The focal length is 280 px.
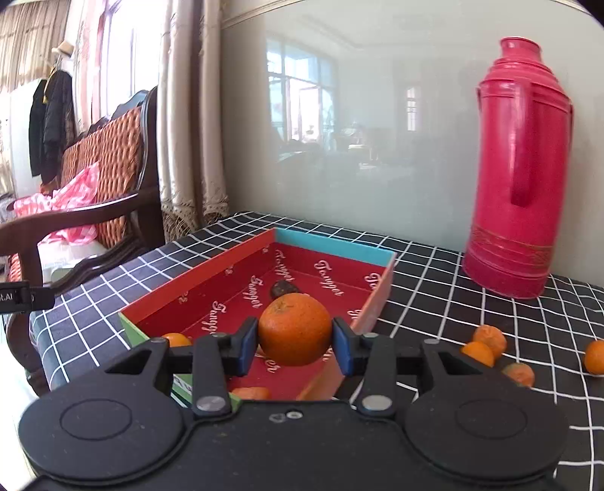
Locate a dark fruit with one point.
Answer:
(283, 289)

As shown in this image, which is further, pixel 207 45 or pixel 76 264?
pixel 76 264

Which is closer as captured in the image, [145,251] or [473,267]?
[473,267]

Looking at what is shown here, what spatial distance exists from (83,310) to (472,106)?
0.658 metres

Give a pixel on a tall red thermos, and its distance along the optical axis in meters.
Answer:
(517,170), 0.226 meters

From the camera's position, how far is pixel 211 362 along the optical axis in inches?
2.94

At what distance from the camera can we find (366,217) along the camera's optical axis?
0.539 metres

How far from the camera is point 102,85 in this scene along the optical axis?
120.3 centimetres

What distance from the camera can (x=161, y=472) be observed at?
1.33 inches

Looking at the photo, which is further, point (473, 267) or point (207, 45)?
point (207, 45)

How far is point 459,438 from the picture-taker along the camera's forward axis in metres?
0.040

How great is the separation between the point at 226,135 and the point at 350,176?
362 mm

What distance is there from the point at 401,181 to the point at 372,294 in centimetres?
33.3

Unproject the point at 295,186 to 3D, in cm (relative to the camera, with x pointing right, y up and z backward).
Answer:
(0.1, 15.4, -60.9)

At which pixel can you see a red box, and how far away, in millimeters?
(211, 281), 288 millimeters

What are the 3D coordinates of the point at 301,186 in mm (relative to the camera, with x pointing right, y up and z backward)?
(12, 152, -602)

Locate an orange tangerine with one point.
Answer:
[295,329]

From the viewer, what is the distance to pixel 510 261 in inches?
11.17

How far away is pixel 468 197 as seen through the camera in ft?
1.353

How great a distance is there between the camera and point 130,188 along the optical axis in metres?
0.710

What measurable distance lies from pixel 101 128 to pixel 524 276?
144.9cm
